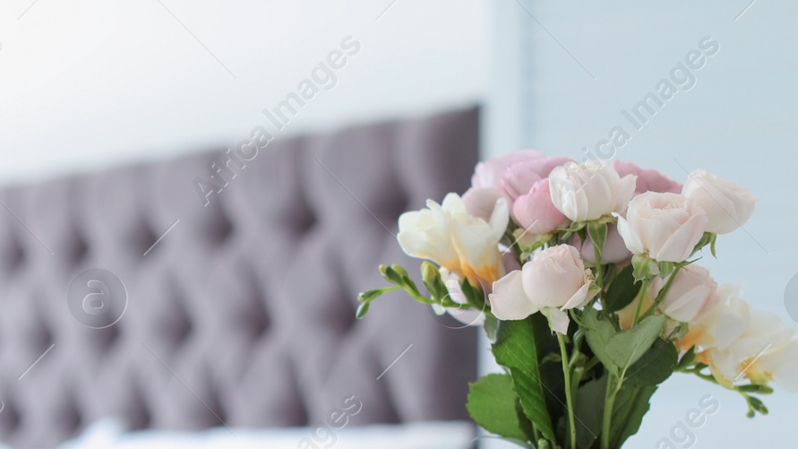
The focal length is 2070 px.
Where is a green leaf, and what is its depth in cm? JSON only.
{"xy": [525, 373], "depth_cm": 137.7}
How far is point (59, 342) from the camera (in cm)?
272.4
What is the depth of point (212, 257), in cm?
247.8
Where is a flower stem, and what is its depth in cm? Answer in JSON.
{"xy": [567, 390], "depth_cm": 136.5}
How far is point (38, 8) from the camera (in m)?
3.10
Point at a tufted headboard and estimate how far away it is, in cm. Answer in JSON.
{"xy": [138, 332], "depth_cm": 258.3}
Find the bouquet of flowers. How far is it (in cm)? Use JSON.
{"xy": [589, 296], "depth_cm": 132.9}
